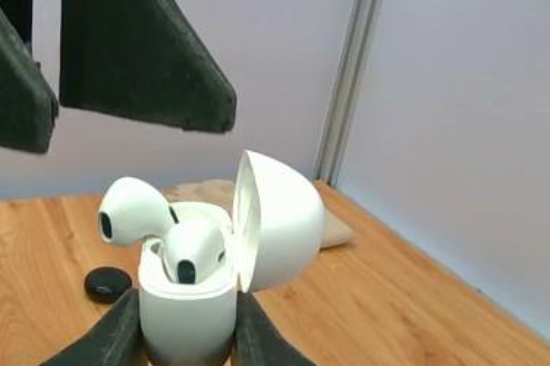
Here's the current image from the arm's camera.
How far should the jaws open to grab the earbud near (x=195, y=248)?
I'd estimate 0.5 inches.
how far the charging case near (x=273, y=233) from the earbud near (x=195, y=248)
Straight line: 0.7 inches.
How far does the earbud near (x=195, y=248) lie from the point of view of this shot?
4.5 inches.
